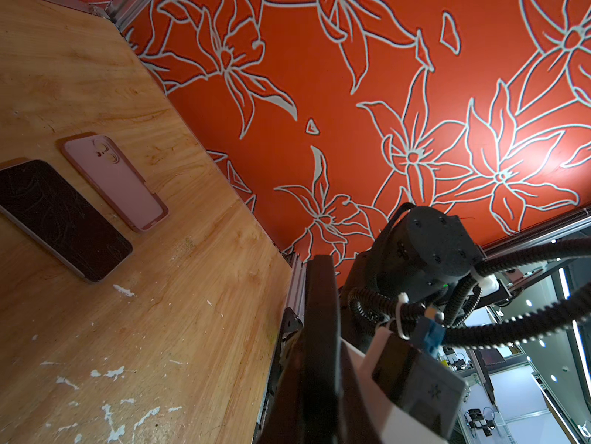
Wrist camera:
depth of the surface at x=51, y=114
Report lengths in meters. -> 0.368 m, roughly.
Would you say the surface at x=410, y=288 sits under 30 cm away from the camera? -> Yes
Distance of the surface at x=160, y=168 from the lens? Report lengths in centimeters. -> Around 49.4 cm.
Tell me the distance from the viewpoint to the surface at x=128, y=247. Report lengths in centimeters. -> The depth is 37.1 cm.
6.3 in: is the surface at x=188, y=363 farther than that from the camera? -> Yes
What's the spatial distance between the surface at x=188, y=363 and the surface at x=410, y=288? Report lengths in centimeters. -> The distance is about 34.4 cm.
